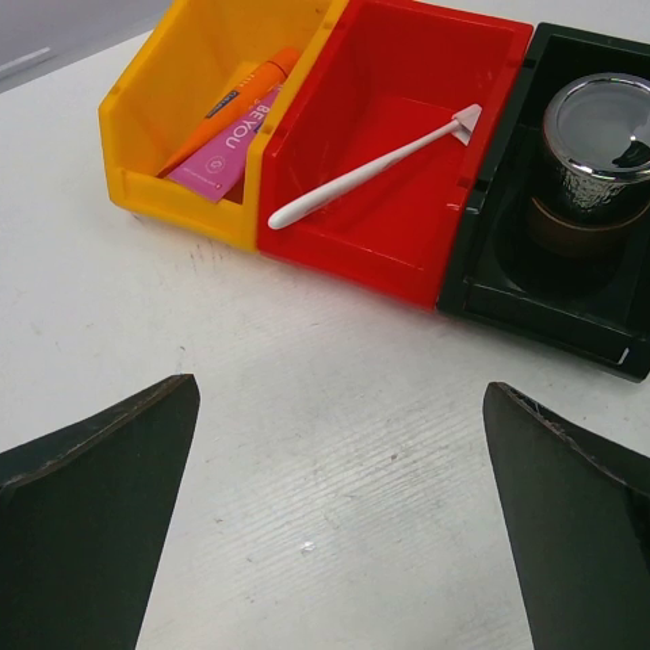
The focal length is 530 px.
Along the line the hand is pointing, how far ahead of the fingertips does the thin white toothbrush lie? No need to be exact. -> 7in
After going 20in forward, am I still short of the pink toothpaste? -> No
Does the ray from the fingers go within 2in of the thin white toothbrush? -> No
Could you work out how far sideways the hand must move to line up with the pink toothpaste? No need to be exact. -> 4in to the left
